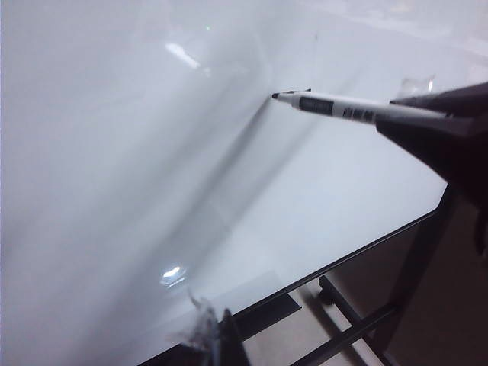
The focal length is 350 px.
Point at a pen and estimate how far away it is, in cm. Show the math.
Position in the image: (334, 106)
Edges: (356, 120), (359, 99)
Size in the image = √((359 − 356)² + (120 − 99)²) = 21 px
True size ≈ 1.4 cm
Depth = focal length × true size / size in the image = 350 × 1.4 / 21 = 23.3 cm
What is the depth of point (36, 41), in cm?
19.2
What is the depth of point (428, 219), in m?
0.63
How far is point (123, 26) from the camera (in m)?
0.21
